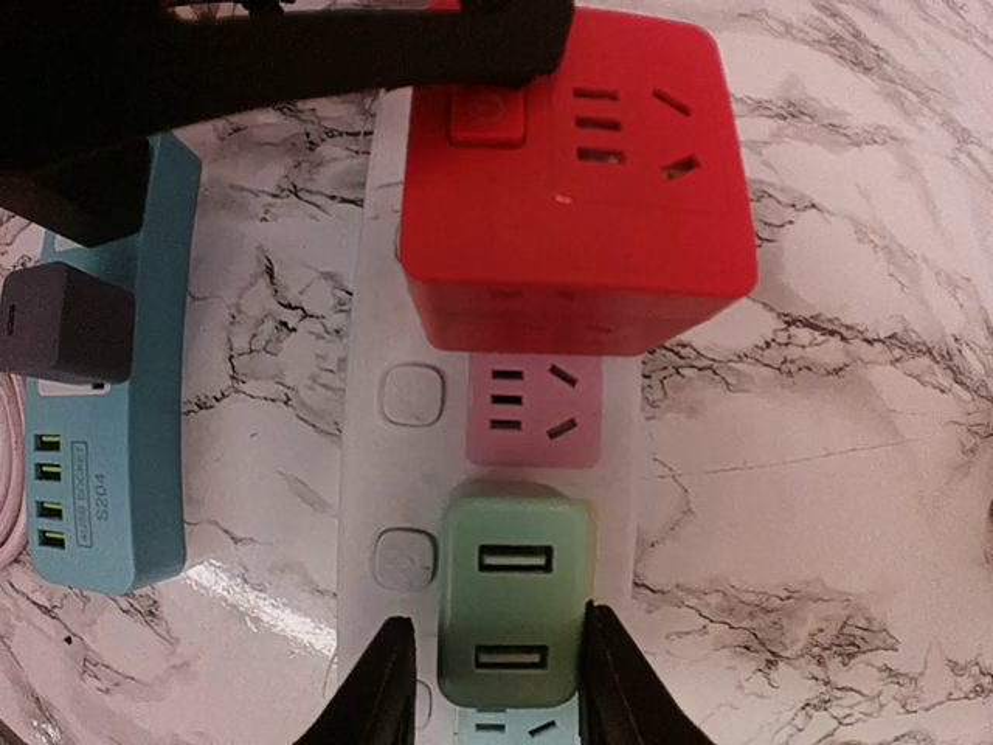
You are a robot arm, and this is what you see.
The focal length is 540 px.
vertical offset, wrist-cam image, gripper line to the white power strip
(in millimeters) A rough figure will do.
Up by 9 mm

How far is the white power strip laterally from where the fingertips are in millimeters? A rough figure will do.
Left by 20 mm

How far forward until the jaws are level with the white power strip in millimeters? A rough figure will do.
About 47 mm

